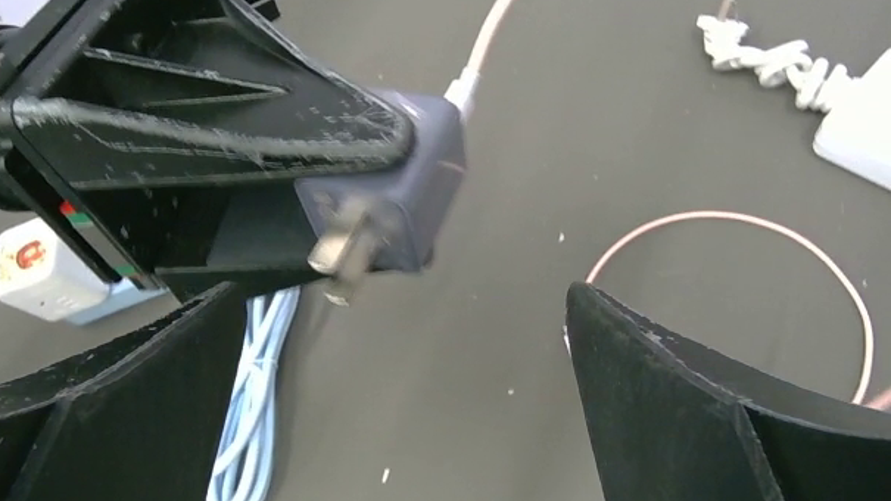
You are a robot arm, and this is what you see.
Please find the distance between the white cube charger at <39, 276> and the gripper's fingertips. 358mm
